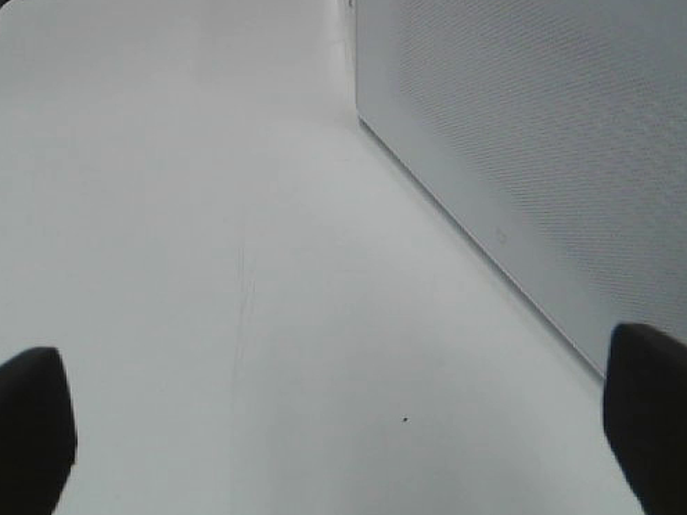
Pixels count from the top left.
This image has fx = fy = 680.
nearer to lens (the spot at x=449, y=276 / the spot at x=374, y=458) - The spot at x=374, y=458
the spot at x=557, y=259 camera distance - 389mm
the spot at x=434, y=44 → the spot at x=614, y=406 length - 321mm
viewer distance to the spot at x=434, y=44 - 403mm
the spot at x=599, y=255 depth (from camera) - 355mm
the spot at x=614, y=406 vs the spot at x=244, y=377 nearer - The spot at x=614, y=406
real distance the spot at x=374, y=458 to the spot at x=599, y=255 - 162mm
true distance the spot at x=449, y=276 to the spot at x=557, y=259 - 85mm
